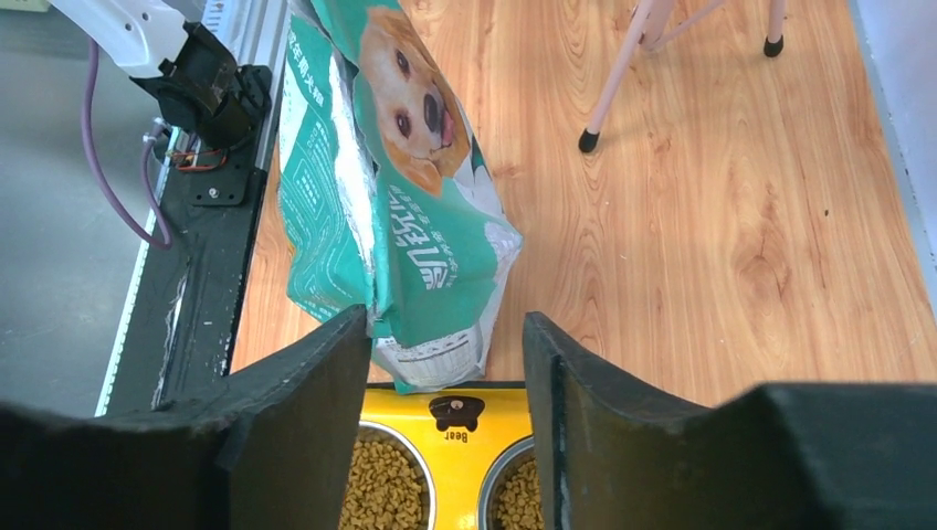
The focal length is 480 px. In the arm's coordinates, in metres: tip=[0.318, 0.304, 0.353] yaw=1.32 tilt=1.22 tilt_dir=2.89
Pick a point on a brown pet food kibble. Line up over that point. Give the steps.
Brown pet food kibble: at (381, 507)
Spot straight below the gripper: (467, 395)
Error right in the picture ≈ -0.077 m
Error up in the picture ≈ -0.095 m
Picture right, in the arm's axes = (cos(yaw), sin(yaw)) = (cos(1.32), sin(1.32)) = (0.248, 0.969)
Picture up, in the arm's axes = (-sin(yaw), cos(yaw)) = (-0.969, 0.248)
Move = error right × picture right + error up × picture up = -0.077 × (0.248, 0.969) + (-0.095) × (-0.969, 0.248) = (0.073, -0.098) m
New position = tip + move = (0.318, 0.304) + (0.073, -0.098) = (0.391, 0.206) m
Distance to move = √(0.073² + (-0.098)²) = 0.122 m
Lined up before moving (within 0.02 m)? 0.122 ≥ 0.02, so no
